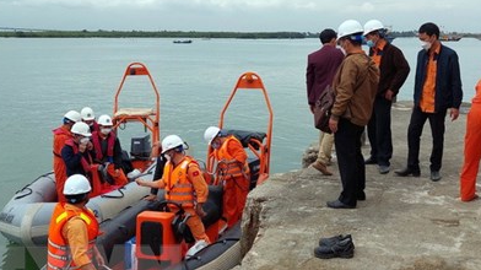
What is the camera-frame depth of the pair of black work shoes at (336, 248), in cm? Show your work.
Edge pixels: (314, 255), (354, 245)
Physical size across the view: about 28.6 cm
Size in the image = sqrt((354 - 314)^2 + (255 - 245)^2) = 41 px
Focal length: about 550 px
Depth = focal length * physical size / size in the image = 550 * 28.6 / 41 = 383.7 cm
